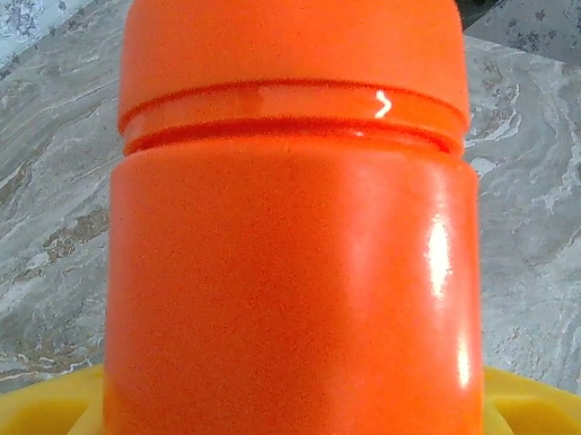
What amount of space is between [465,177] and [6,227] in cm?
40.4

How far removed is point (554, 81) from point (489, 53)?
0.08 meters

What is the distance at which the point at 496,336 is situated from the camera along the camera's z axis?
334 millimetres

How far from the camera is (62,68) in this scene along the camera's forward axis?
0.49 meters

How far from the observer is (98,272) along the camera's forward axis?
0.34 metres

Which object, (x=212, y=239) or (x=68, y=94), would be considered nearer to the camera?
(x=212, y=239)

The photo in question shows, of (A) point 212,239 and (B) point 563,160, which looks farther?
(B) point 563,160

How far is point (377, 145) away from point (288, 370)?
0.03m

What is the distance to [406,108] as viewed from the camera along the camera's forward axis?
0.162ft

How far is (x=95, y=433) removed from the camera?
0.06 metres

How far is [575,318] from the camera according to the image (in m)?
0.35

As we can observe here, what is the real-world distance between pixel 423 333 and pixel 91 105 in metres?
0.48

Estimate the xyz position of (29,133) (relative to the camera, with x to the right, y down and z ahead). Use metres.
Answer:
(-0.257, -0.083, 0.427)

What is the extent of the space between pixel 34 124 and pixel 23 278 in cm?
17.8

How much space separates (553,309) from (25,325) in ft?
1.32

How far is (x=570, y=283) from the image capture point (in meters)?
0.36

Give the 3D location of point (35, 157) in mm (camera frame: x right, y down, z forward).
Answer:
(-241, -57, 410)

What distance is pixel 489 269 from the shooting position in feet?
1.21

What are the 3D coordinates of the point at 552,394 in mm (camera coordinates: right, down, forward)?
(39, 27, 67)

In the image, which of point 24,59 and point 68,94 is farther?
point 24,59

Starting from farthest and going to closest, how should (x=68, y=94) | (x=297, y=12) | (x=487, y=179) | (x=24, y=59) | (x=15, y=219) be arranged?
(x=24, y=59) → (x=68, y=94) → (x=487, y=179) → (x=15, y=219) → (x=297, y=12)

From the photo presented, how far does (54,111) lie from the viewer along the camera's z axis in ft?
1.47

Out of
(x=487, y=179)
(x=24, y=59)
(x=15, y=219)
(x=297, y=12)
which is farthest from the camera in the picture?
(x=24, y=59)
